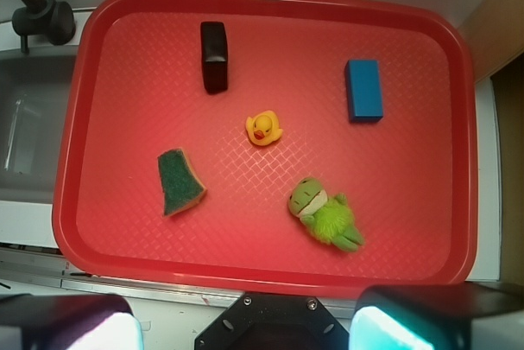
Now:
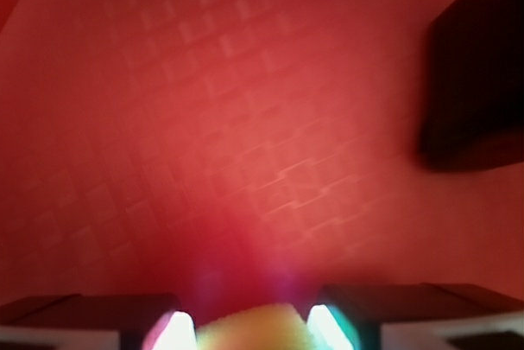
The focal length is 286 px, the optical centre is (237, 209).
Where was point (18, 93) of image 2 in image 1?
[95, 104]
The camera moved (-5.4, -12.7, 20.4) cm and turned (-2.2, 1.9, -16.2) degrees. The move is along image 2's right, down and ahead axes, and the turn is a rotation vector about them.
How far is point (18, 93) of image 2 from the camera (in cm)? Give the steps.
Same point in image 1: (95, 104)
Lens distortion: too large to triangulate
Depth ≈ 8.5 cm
